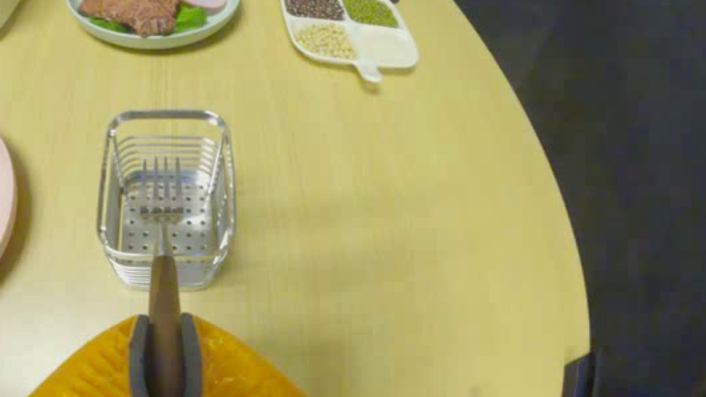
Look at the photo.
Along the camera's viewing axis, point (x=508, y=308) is 39.2 centimetres out.
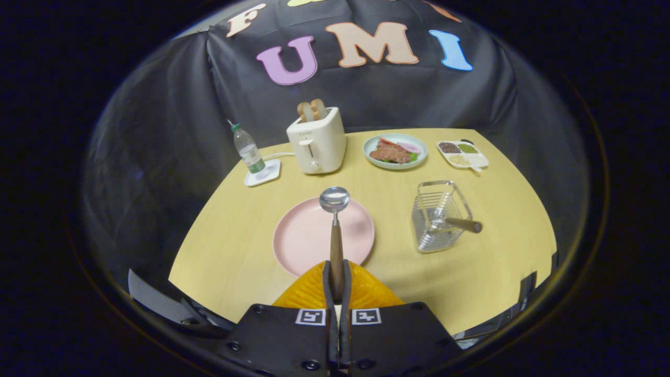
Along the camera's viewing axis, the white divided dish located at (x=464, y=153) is 43.9 centimetres out.
